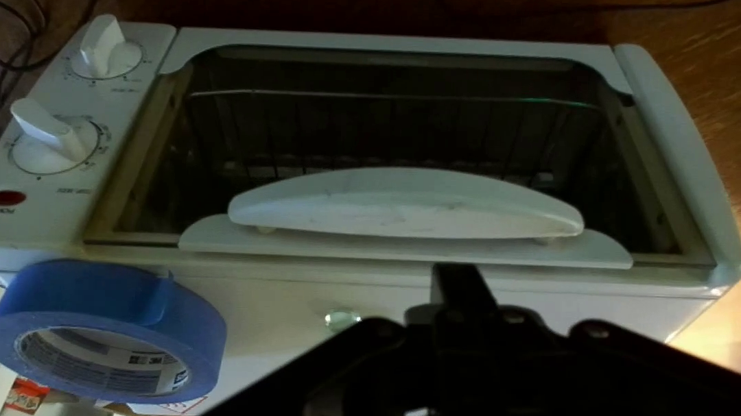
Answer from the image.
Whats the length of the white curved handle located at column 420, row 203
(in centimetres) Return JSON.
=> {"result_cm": 14.0}
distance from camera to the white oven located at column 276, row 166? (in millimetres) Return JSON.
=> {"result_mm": 376}
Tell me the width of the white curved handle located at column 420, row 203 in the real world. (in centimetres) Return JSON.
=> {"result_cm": 2.7}
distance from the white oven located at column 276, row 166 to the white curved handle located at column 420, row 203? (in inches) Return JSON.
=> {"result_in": 8.2}
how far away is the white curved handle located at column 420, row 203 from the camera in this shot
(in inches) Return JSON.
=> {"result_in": 7.5}
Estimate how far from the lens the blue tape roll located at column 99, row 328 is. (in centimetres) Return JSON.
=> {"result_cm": 21.5}
